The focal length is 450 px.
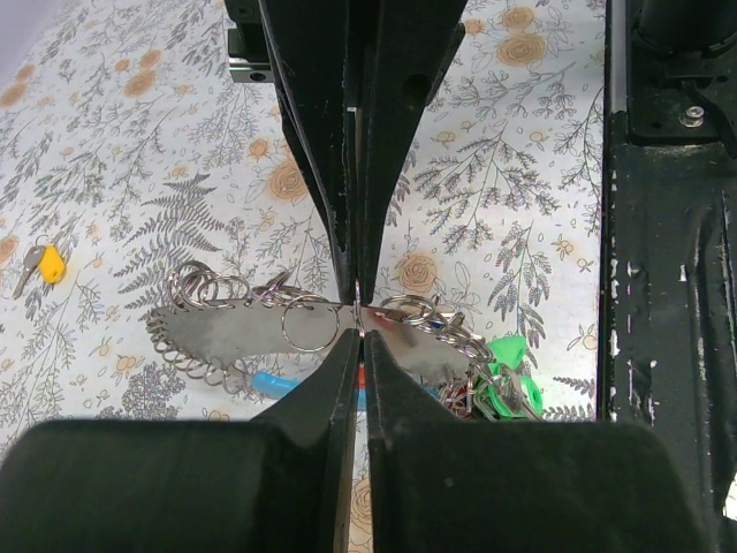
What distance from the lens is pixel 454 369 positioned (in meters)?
0.197

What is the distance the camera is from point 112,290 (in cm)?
36.9

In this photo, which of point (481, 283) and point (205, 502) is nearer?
point (205, 502)

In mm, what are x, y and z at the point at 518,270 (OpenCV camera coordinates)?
(95, -8, 288)

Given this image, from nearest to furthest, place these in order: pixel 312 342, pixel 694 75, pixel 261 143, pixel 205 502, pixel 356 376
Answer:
pixel 205 502
pixel 356 376
pixel 312 342
pixel 694 75
pixel 261 143

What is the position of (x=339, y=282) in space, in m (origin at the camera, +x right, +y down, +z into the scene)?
(-0.011, 0.000, 0.159)

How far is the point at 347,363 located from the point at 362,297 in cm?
5.4

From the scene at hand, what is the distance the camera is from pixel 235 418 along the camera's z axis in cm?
29.2

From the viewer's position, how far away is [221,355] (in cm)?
22.6

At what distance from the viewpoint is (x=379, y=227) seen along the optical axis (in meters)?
0.144

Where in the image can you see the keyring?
(230, 332)

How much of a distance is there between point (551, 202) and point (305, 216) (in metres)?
0.180

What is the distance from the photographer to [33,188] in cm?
45.8

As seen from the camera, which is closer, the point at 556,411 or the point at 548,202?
the point at 556,411

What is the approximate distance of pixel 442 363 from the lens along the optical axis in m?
0.194

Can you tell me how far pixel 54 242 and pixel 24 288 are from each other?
48 mm

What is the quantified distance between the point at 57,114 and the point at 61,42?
0.151 m

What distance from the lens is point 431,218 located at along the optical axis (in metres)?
0.322
